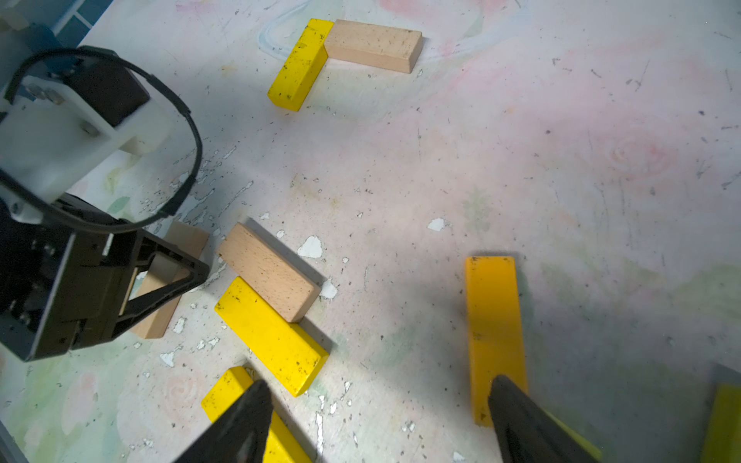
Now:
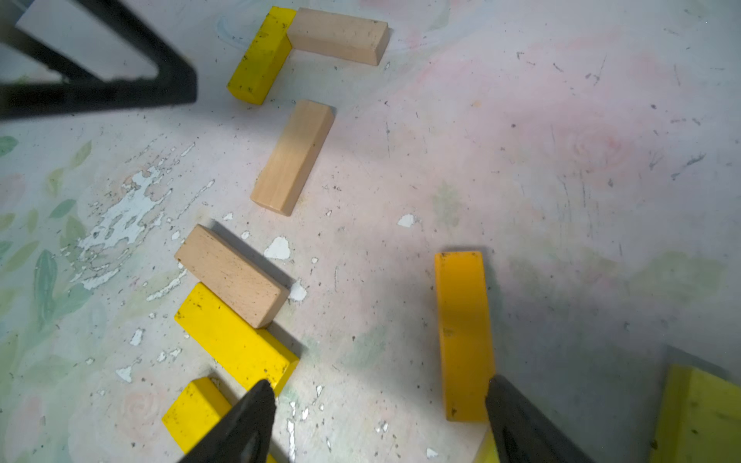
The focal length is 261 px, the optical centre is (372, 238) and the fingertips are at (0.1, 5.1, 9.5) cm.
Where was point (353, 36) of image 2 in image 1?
[387, 46]
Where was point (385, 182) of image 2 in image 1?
[416, 186]
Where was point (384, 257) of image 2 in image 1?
[413, 259]
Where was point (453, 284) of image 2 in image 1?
[483, 289]
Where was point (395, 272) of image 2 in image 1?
[424, 275]
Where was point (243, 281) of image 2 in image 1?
[279, 277]
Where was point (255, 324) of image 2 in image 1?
[288, 318]
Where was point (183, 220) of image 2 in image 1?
[223, 218]
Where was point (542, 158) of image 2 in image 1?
[578, 165]
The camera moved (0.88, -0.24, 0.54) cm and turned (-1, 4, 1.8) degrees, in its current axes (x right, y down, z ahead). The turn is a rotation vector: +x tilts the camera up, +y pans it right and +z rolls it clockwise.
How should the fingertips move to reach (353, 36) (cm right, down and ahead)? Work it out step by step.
Match in image 1: (387, 46)
Lens distortion: small
Without the rotation = (387, 46) rotated by (1, -4, -1.8) degrees = (363, 39)
Parallax in x = 363 − 353 = 10 px
Pixels from centre = 363 − 372 = -9 px
Depth = (focal length × move right − pixels from centre × move ahead) / parallax = (261 × 0.88 − (-9) × 0.54) / 10 = (229.68 − (-4.86)) / 10 = 234.54 / 10 = 23.5 cm
Right of the camera ≈ -1.8 cm
Down from the camera ≈ -17.0 cm
Offset = (right, down, depth) − fingertips = (-1.8, -17.0, 23.5) − (0.1, 5.1, 9.5) = (-1.9, -22.1, 14.0) cm
Would closing now pinch that exact spot? no
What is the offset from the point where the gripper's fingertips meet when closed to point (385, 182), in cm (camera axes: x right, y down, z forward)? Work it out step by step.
Match in image 1: (416, 186)
Lens distortion: small
Without the rotation = (416, 186) rotated by (1, -4, -1.8) degrees = (396, 181)
Parallax in x = 396 − 385 = 11 px
Pixels from centre = 396 − 372 = 24 px
Depth = (focal length × move right − pixels from centre × move ahead) / parallax = (261 × 0.88 − 24 × 0.54) / 11 = (229.68 − 12.96) / 11 = 216.72 / 11 = 19.7 cm
Right of the camera ≈ 1.0 cm
Down from the camera ≈ -4.0 cm
Offset = (right, down, depth) − fingertips = (1.0, -4.0, 19.7) − (0.1, 5.1, 9.5) = (0.9, -9.1, 10.2) cm
Would closing now pinch that exact spot? no
